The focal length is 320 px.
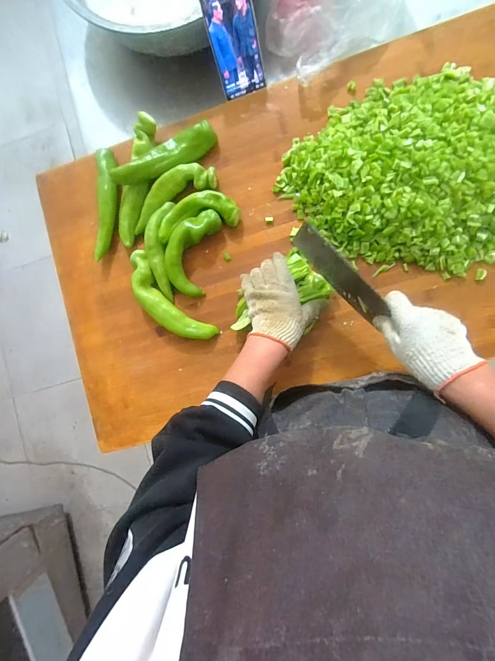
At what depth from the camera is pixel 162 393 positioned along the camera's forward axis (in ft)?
1.914

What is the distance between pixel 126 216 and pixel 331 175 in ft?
1.174

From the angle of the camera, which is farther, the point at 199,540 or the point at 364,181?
the point at 364,181

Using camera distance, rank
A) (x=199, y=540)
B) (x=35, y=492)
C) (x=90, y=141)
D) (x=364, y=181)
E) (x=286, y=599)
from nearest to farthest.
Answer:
(x=286, y=599)
(x=199, y=540)
(x=364, y=181)
(x=90, y=141)
(x=35, y=492)

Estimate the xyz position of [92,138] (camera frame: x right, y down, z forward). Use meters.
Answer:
(-0.312, -0.384, 0.651)

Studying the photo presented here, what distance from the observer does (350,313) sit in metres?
0.540

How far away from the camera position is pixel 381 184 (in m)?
0.488

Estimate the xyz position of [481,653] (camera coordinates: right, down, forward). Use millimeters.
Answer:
(97, 134, 129)

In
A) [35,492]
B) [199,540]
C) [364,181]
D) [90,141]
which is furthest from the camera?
[35,492]

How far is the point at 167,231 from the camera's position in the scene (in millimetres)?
540

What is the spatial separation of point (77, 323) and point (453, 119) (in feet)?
2.316

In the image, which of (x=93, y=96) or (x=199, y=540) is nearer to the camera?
(x=199, y=540)

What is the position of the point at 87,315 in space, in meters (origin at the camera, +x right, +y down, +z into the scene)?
(-0.303, -0.028, 0.605)

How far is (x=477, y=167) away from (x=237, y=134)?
384 mm

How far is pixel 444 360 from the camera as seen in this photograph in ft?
1.173

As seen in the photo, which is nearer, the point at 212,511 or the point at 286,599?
the point at 286,599

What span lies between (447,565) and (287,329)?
314 mm

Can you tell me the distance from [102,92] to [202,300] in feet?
1.519

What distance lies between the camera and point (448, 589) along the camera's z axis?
15.4 centimetres

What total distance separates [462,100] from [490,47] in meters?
0.142

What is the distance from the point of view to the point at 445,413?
35.3 cm

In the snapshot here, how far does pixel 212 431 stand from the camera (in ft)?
1.200

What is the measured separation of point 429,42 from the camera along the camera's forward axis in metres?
0.528
